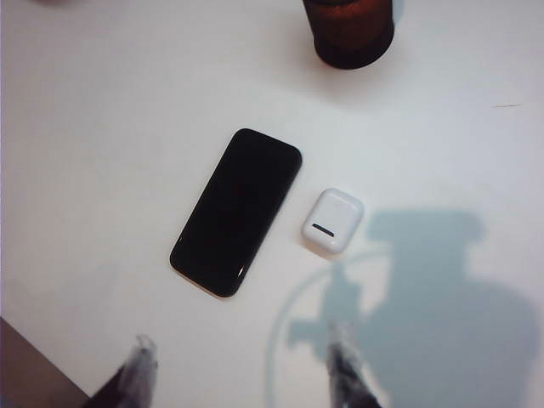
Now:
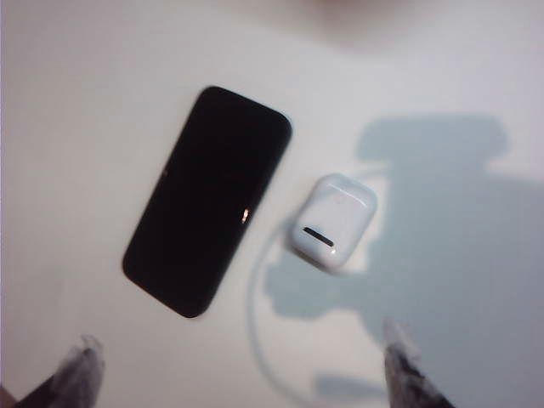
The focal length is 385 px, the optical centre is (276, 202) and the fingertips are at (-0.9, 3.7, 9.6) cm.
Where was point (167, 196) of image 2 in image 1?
[210, 204]
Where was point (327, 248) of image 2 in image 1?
[330, 238]
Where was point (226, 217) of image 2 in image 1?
[254, 221]
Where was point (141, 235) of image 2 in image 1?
[188, 234]
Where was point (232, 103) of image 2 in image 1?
[260, 140]
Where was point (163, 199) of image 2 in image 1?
[207, 206]
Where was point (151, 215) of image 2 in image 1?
[198, 218]
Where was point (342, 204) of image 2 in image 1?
[339, 207]
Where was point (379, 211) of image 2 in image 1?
[366, 215]
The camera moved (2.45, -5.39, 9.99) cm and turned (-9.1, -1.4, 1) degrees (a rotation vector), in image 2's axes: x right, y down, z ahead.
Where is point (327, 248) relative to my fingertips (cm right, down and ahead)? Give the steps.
Same point in image 1: (330, 238)
Lens distortion: small
Corrected for the turn = (330, 238) rotated by (9.1, 1.4, -1) degrees = (340, 176)
Shift in y = 176 - 248 = -72 px
Pixels from centre = 176 - 202 = -26 px
Depth = (focal length · move down - pixels from centre · move ahead) / shift = (385 · (-5.39) - (-26) · 9.99) / (-72) = (-2075.15 - (-259.74)) / (-72) = -1815.41 / (-72) = 25.2 cm
Right of the camera = (x - centre x) · depth / focal length = (327 - 276) · 25.2 / 385 = 3.3 cm
Down from the camera = (y - centre y) · depth / focal length = (248 - 202) · 25.2 / 385 = 3.0 cm
Offset = (right, down, depth) - fingertips = (3.3, 3.0, 25.2) - (-0.9, 3.7, 9.6) = (4.2, -0.7, 15.6) cm
If I closed now, would that point be between the fingertips? no
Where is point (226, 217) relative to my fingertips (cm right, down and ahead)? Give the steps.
Same point in image 1: (254, 221)
Lens distortion: small
Corrected for the turn = (254, 221) rotated by (9.1, 1.4, -1) degrees = (263, 160)
Shift in y = 160 - 217 = -57 px
Pixels from centre = 160 - 202 = -42 px
Depth = (focal length · move down - pixels from centre · move ahead) / shift = (385 · (-5.39) - (-42) · 9.99) / (-57) = (-2075.15 - (-419.58)) / (-57) = -1655.57 / (-57) = 29.0 cm
Right of the camera = (x - centre x) · depth / focal length = (226 - 276) · 29.0 / 385 = -3.8 cm
Down from the camera = (y - centre y) · depth / focal length = (217 - 202) · 29.0 / 385 = 1.1 cm
Offset = (right, down, depth) - fingertips = (-3.8, 1.1, 29.0) - (-0.9, 3.7, 9.6) = (-2.9, -2.6, 19.4) cm
If I closed now, would that point be between the fingertips? no
